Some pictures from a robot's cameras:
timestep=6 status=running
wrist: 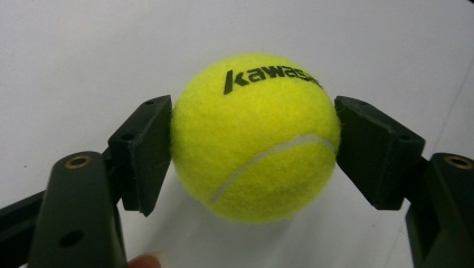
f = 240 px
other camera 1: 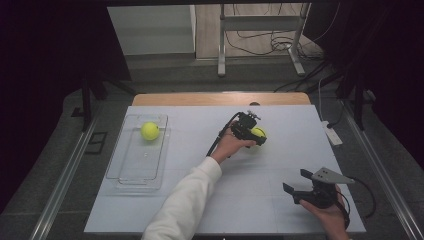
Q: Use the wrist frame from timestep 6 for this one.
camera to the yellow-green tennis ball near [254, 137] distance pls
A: 2.5 inches
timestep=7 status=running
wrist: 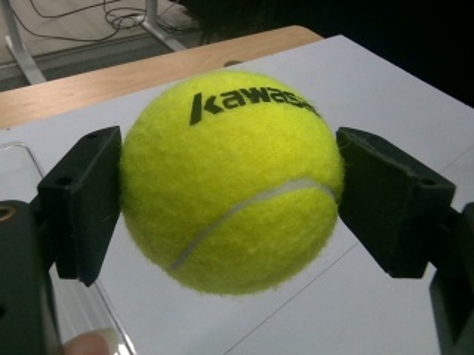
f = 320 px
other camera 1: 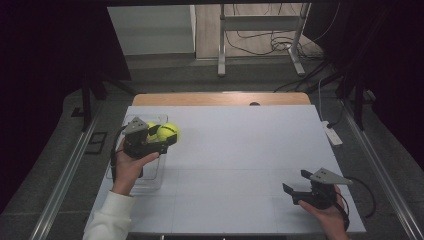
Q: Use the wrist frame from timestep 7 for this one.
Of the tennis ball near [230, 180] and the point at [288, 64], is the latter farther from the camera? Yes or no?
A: Yes
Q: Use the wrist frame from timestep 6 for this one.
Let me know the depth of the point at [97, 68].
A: 6.1 inches
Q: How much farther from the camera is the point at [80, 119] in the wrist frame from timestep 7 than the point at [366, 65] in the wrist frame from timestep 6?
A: 6.2 inches
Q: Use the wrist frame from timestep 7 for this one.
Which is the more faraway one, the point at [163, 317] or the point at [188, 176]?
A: The point at [163, 317]
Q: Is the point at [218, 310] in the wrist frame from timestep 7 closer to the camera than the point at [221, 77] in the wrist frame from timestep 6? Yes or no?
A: No
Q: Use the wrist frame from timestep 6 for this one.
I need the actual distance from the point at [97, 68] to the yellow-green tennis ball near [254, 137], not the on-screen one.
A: 5.4 inches
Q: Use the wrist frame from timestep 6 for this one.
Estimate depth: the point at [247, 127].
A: 2.5 inches
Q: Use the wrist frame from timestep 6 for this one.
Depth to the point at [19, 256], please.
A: 2.5 inches
